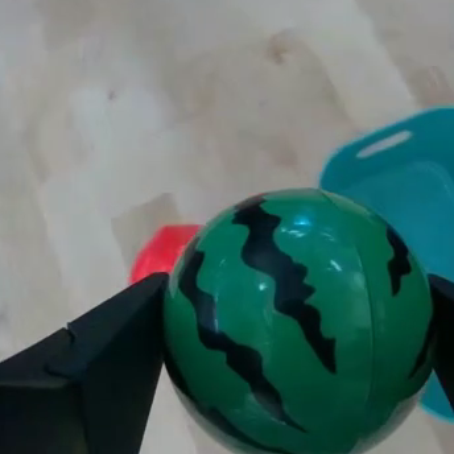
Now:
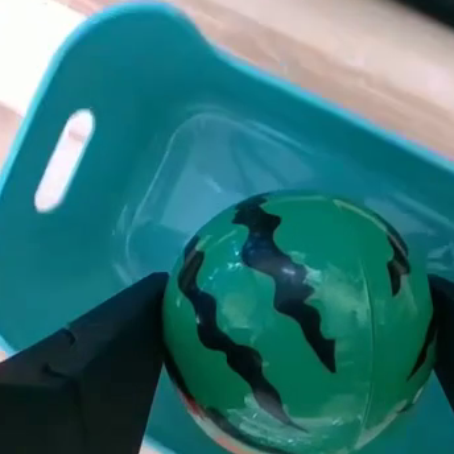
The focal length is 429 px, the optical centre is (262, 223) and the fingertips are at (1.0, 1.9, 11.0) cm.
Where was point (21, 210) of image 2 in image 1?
[347, 156]
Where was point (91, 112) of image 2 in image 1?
[410, 133]
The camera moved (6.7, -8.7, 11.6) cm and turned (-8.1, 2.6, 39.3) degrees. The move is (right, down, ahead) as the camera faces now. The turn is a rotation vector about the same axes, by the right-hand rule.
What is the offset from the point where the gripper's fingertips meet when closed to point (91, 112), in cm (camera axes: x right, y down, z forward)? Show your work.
In image 1: (410, 133)
Lens distortion: small
Without the rotation = (410, 133) rotated by (8.1, -2.6, -39.3) degrees = (283, 2)
Parallax in x = 283 - 91 = 192 px
Pixels from centre = 283 - 262 = 21 px
Depth = (focal length * move right - pixels from centre * move ahead) / parallax = (429 * 6.7 - 21 * 11.6) / 192 = (2874.3 - 243.6) / 192 = 2630.7 / 192 = 13.7 cm
Right of the camera = (x - centre x) * depth / focal length = (91 - 262) * 13.7 / 429 = -5.5 cm
Down from the camera = (y - centre y) * depth / focal length = (112 - 223) * 13.7 / 429 = -3.5 cm
From the fingertips = (right, down, depth) - fingertips = (-5.5, -3.5, 13.7) - (1.0, 1.9, 11.0) = (-6.5, -5.4, 2.7) cm
Between the fingers? no
